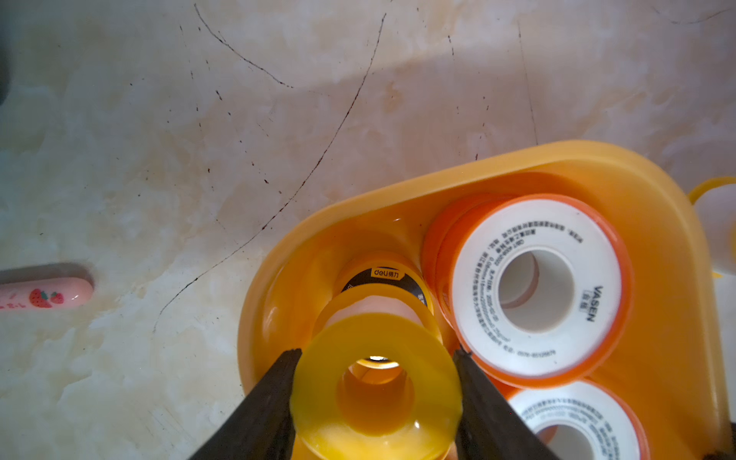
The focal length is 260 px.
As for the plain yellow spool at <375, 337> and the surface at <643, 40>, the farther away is the surface at <643, 40>.
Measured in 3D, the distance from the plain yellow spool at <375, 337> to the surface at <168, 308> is 13.3 cm.
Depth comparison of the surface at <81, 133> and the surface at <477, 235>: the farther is the surface at <81, 133>.
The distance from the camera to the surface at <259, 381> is 7.8 cm.
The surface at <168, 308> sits 14.5 cm from the camera.
